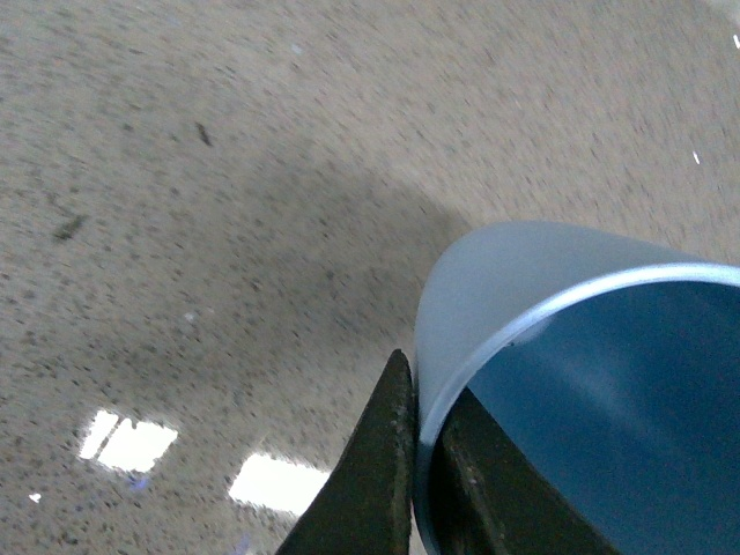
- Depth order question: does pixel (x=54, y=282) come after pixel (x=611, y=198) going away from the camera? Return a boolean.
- False
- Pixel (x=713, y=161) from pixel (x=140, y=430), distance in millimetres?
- 380 mm
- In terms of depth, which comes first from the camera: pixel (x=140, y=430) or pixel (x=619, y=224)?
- Pixel (x=140, y=430)
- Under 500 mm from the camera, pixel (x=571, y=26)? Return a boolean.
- True
